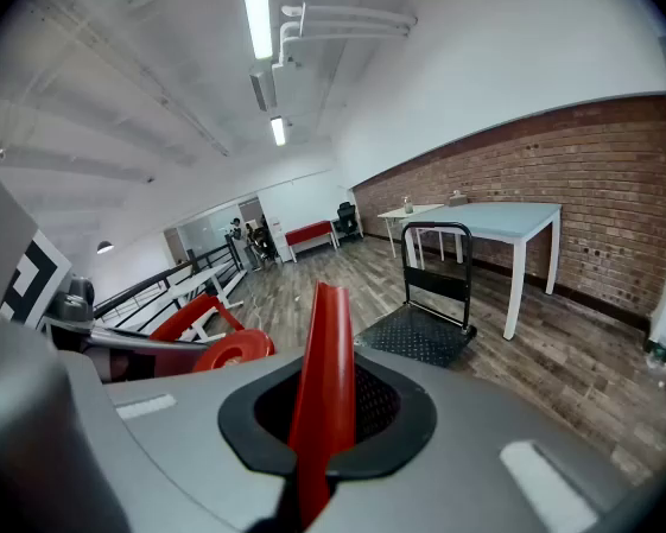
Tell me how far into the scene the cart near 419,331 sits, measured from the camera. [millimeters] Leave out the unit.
1057

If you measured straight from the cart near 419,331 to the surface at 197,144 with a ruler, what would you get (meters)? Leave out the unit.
5.38

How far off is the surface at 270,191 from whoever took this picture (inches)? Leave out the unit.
176

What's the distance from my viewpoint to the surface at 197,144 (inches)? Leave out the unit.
121

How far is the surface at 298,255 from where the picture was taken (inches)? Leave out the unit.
194

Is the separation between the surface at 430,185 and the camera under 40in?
no

